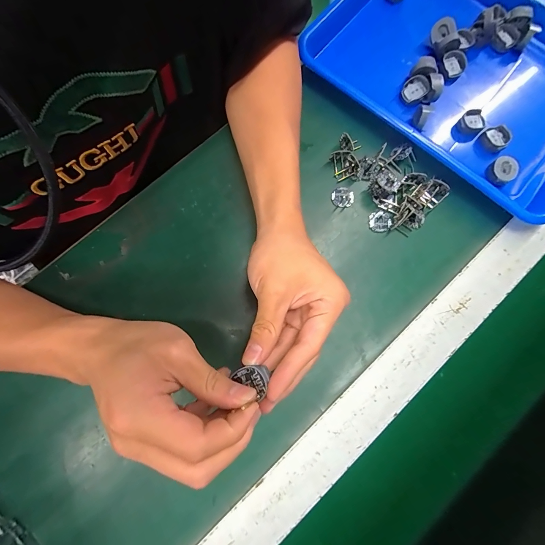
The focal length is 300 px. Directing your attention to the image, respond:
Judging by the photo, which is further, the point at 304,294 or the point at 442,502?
the point at 442,502

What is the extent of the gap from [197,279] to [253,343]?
0.399 feet

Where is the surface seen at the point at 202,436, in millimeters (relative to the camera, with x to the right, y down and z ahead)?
(-38, 89, 166)

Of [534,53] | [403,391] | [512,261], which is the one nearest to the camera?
[403,391]

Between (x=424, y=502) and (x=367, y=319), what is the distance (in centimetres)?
41.7

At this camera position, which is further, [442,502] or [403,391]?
[442,502]

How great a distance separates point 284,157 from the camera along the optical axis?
27.0 cm

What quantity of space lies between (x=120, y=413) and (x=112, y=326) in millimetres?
75

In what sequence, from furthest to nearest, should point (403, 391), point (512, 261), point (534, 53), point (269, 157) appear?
point (534, 53), point (512, 261), point (403, 391), point (269, 157)

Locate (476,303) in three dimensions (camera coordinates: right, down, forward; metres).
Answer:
(0.211, 0.033, 0.314)

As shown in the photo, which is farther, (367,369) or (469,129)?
(469,129)

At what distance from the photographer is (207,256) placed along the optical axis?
0.31 m

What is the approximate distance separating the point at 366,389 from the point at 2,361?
1.001 ft

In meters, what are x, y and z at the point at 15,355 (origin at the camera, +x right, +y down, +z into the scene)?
(-0.188, 0.061, 0.222)

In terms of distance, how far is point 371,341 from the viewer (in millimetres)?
308

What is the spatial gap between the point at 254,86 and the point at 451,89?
0.26m

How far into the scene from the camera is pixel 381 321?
1.027 ft

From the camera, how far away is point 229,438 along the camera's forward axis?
17.2 centimetres

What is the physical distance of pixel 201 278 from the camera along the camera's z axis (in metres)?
0.31

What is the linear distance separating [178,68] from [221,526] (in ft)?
1.31

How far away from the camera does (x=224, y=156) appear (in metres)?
0.34

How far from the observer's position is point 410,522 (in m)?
0.50

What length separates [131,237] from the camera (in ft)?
1.05
